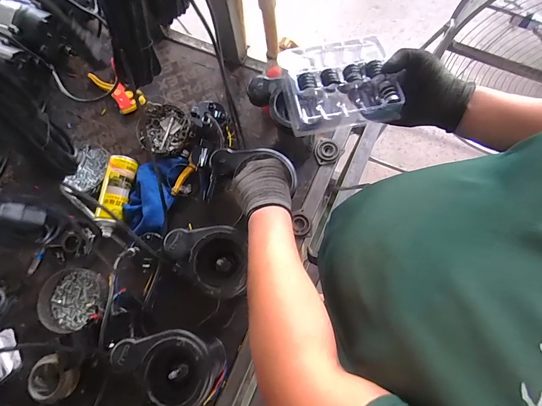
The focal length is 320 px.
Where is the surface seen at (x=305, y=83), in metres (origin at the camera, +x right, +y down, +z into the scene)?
(0.053, -0.182, 0.491)

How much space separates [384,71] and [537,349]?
41.0 centimetres

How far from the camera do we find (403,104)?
0.47 metres

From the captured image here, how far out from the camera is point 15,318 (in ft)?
2.33

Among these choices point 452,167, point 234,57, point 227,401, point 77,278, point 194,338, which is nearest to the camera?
point 452,167

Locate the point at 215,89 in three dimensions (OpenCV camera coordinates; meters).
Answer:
(-0.150, -0.308, 0.880)

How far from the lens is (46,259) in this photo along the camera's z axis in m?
0.76

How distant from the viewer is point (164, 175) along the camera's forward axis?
794mm

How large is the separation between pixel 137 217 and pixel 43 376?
0.37 m

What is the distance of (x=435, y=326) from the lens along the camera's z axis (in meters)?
0.24

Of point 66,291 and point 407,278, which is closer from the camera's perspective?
point 407,278

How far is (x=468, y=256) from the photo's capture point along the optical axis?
0.860 ft

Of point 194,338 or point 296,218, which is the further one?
point 296,218

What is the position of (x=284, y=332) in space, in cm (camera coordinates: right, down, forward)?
(1.3, 12.4, 31.1)

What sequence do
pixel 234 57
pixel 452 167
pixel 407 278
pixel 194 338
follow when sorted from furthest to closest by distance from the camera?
pixel 234 57, pixel 194 338, pixel 452 167, pixel 407 278

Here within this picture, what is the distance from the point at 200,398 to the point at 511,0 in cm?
119.6

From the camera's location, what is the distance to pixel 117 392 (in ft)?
2.32

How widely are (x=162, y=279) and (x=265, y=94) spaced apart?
468 mm

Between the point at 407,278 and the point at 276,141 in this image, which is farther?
the point at 276,141

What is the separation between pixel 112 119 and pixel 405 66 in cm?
73.3

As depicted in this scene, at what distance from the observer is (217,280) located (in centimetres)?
57.6

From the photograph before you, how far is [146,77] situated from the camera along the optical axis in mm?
507

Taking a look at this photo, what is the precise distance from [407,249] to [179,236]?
40.5 cm
